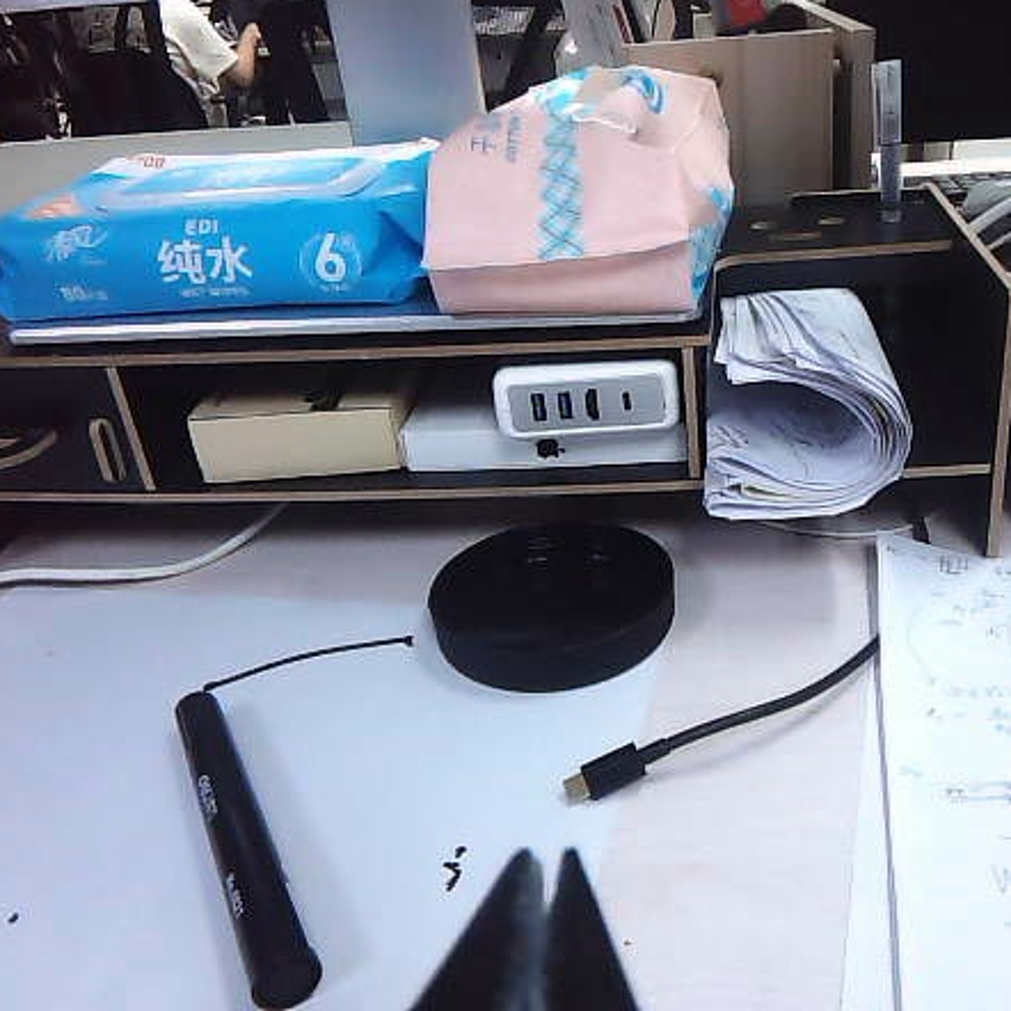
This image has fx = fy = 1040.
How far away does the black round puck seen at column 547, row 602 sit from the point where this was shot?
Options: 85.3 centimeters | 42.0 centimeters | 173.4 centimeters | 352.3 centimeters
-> 42.0 centimeters
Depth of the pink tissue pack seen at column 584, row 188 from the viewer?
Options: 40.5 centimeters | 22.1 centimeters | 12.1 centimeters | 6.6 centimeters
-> 40.5 centimeters
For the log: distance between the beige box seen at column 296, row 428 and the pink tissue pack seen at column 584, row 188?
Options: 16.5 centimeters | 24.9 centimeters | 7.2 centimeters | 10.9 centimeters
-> 16.5 centimeters
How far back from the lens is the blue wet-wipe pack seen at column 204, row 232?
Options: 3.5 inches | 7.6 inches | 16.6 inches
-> 16.6 inches
